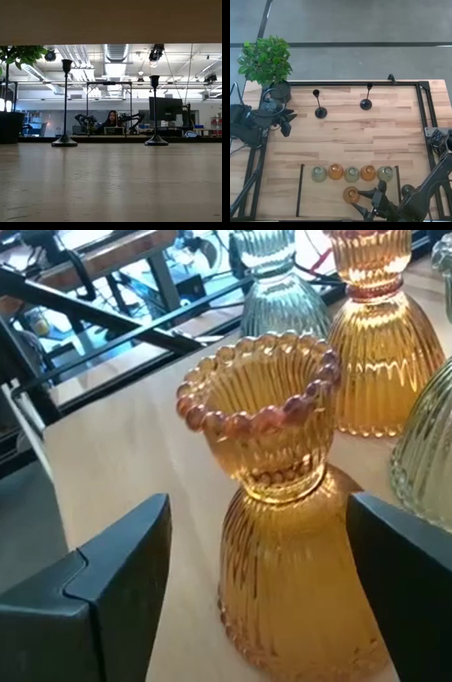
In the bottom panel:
in-hand camera vertical offset from the tool axis to the holder near <257, 543>	down: 0.011 m
forward distance from fingertips along the gripper's pointing direction to the holder near <257, 543>	0.005 m
